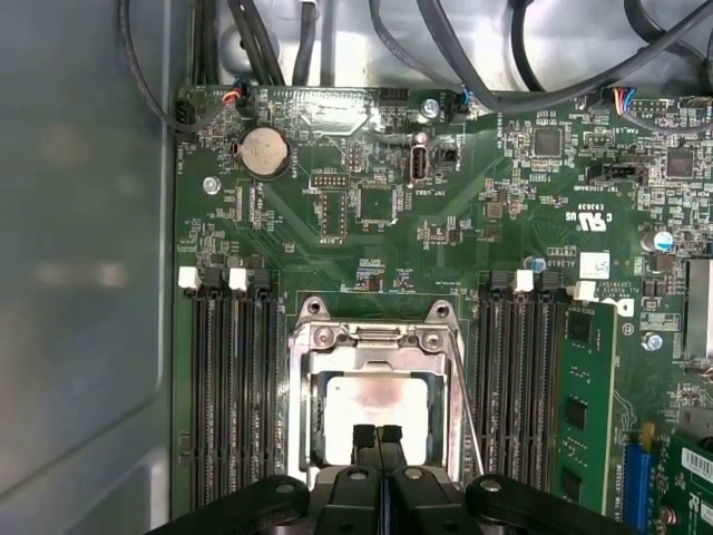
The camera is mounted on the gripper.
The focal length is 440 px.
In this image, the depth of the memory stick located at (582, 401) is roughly 17.2 cm.
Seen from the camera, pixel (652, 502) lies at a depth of 18.0 cm.
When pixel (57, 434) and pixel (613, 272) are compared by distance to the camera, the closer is pixel (57, 434).
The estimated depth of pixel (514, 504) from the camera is 10.0 cm.
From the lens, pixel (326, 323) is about 18.9 cm away.
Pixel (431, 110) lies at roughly 19.1 cm from the camera.
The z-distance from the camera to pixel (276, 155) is 18.7 cm.
